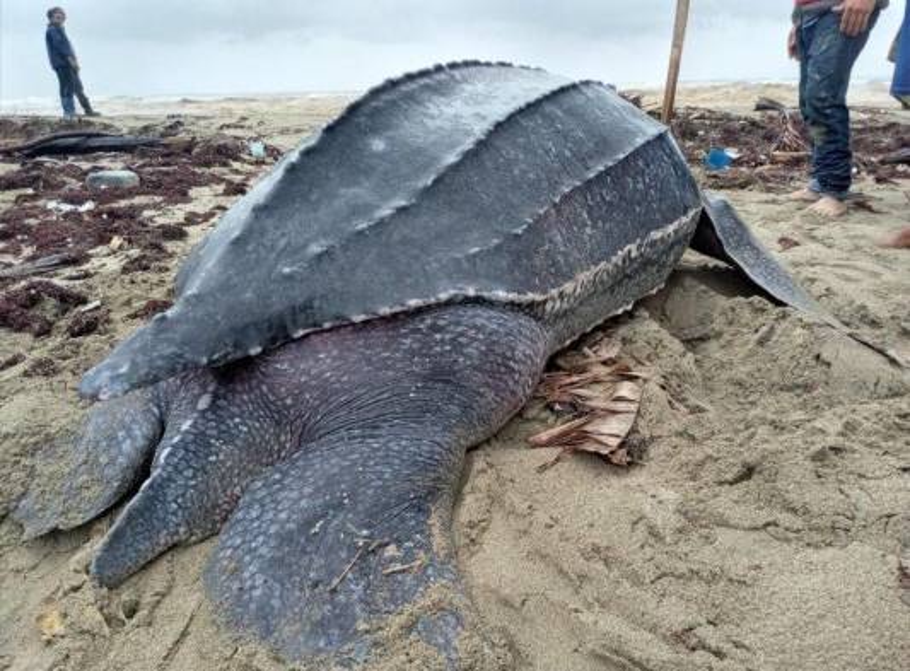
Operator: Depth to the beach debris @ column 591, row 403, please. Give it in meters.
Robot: 1.69
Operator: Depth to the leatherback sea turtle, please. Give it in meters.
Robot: 1.49
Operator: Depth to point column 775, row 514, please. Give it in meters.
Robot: 1.41
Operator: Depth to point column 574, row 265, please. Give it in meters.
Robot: 1.80
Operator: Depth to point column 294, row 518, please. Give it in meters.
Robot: 1.34
